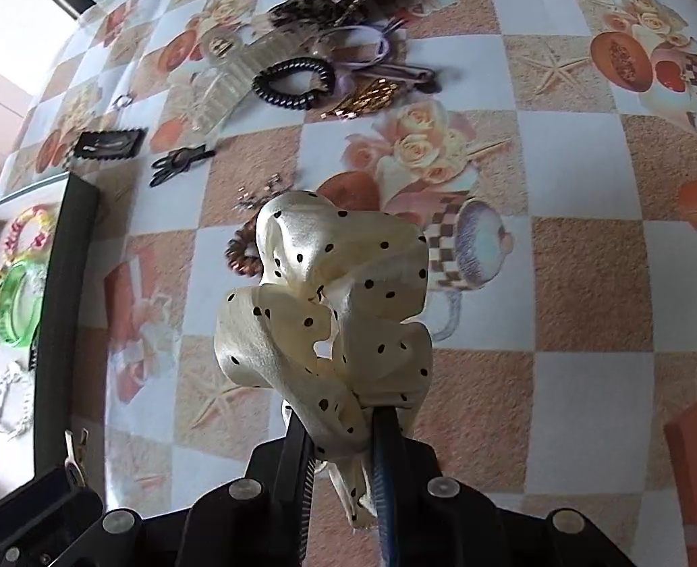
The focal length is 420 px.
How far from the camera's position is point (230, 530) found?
63 millimetres

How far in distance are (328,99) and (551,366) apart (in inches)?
7.77

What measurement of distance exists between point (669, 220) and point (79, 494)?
0.301 meters

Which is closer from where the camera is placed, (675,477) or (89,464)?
(675,477)

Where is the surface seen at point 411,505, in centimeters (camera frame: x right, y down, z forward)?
(1.3, 4.3, 7.2)

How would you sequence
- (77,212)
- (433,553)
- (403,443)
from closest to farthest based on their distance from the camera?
(433,553) < (403,443) < (77,212)

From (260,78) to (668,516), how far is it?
0.351 meters

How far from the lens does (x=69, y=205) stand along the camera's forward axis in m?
0.256

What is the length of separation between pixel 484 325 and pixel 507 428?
0.049 meters

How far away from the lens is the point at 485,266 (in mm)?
191

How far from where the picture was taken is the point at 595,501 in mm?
147

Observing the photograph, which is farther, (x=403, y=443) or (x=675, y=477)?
(x=675, y=477)

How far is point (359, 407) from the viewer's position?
10.4cm

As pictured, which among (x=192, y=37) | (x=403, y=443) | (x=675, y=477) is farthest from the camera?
(x=192, y=37)

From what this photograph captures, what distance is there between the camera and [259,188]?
0.783ft

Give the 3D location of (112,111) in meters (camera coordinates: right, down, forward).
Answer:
(-0.215, -0.161, 0.315)

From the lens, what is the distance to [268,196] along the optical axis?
0.235 m

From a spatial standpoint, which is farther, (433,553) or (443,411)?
(443,411)

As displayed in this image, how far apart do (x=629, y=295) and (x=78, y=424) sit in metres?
0.349

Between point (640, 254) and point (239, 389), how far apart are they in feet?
0.716

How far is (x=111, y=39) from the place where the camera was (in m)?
0.362

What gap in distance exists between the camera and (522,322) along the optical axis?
0.180 metres

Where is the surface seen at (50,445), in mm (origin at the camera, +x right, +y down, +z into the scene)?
(-209, 111, 220)
